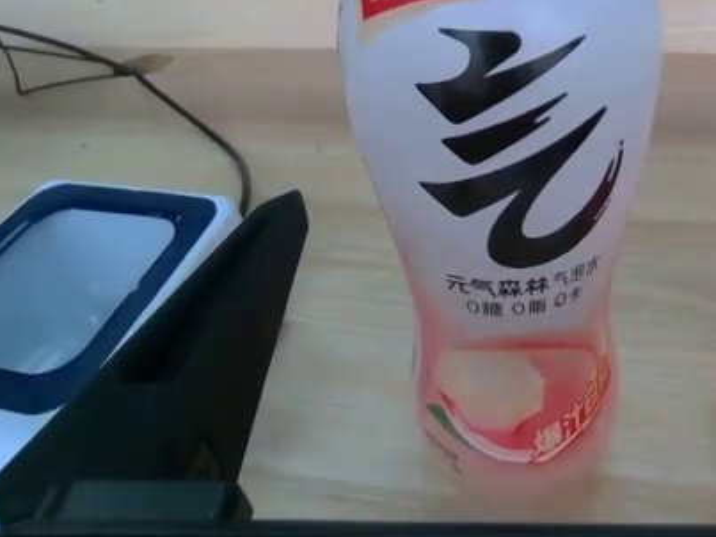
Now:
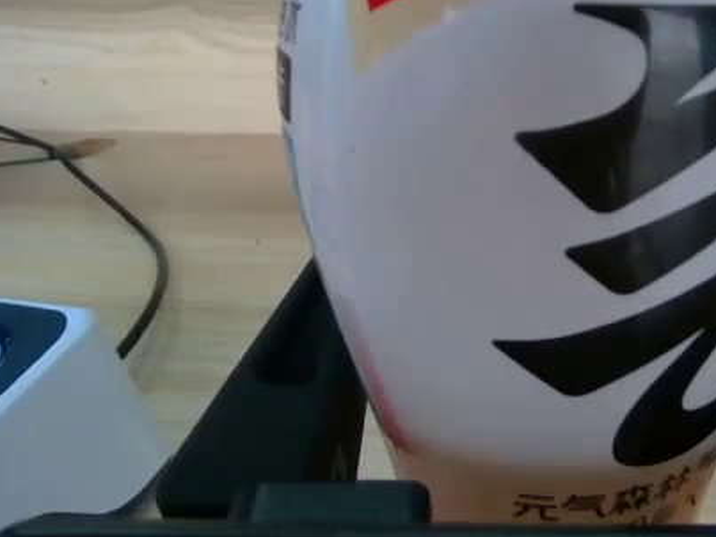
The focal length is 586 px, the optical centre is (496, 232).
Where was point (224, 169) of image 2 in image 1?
[277, 83]
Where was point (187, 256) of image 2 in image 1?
[260, 161]
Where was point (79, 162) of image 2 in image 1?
[148, 77]
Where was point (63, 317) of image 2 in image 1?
[213, 203]
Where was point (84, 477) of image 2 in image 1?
hidden
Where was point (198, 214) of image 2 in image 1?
[262, 124]
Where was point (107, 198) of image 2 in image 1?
[181, 110]
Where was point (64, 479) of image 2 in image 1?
hidden
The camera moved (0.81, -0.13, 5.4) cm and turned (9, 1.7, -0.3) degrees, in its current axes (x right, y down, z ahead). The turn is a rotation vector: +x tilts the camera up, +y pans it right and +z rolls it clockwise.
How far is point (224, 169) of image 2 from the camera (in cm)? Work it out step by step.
Same point in image 1: (277, 83)
Lens distortion: small
Without the rotation = (277, 83) rotated by (-9, -1.7, 0.3) degrees = (264, 176)
Disparity in x = 264 - 224 = 40 px
Pixels from centre = 264 - 496 = -232 px
Depth = (focal length × move right - pixels from centre × move ahead) / disparity = (586 × 0.81 - (-232) × 5.4) / 40 = (474.66 - (-1252.8)) / 40 = 1727.46 / 40 = 43.2 cm
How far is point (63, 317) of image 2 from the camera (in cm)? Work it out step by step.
Same point in image 1: (213, 203)
Lens distortion: small
Without the rotation = (213, 203) rotated by (-9, -1.7, 0.3) degrees = (190, 294)
Disparity in x = 190 - 63 = 127 px
Pixels from centre = 190 - 496 = -306 px
Depth = (focal length × move right - pixels from centre × move ahead) / disparity = (586 × 0.81 - (-306) × 5.4) / 127 = (474.66 - (-1652.4)) / 127 = 2127.06 / 127 = 16.7 cm
